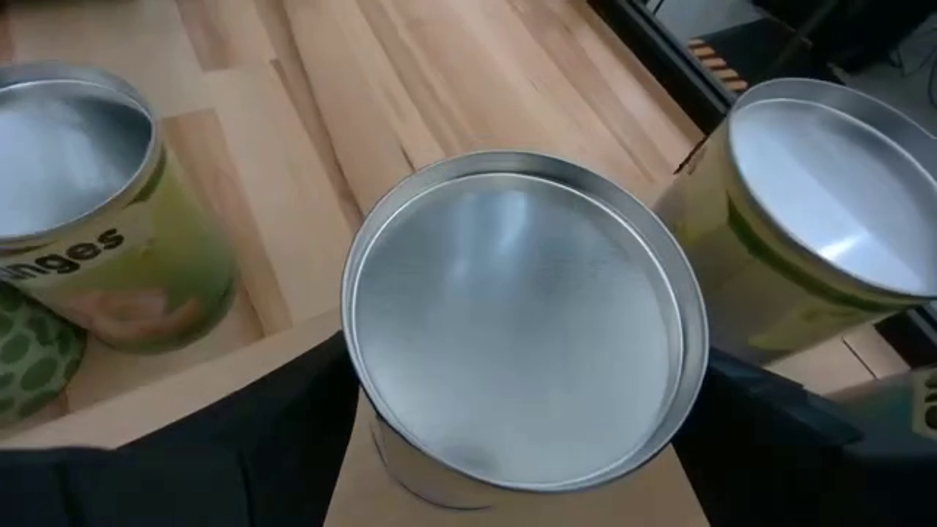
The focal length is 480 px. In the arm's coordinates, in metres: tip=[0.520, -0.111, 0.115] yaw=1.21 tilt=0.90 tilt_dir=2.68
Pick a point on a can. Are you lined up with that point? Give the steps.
Can: at (521, 340)
Spot straight below the gripper: (510, 345)
Offset right in the picture ≈ -0.003 m
Offset up in the picture ≈ -0.007 m
Picture right, in the arm's axes = (cos(yaw), sin(yaw)) = (cos(1.21), sin(1.21)) = (0.353, 0.936)
Picture up, in the arm's axes = (-sin(yaw), cos(yaw)) = (-0.936, 0.353)
Move = offset right × picture right + offset up × picture up = -0.003 × (0.353, 0.936) + (-0.007) × (-0.936, 0.353) = (0.005, -0.005) m
Target = tip + move = (0.520, -0.111) + (0.005, -0.005) = (0.525, -0.116) m
Length of the move = √(0.005² + (-0.005)²) = 0.007 m
Lined up (within 0.02 m)? 0.007 < 0.02, so yes
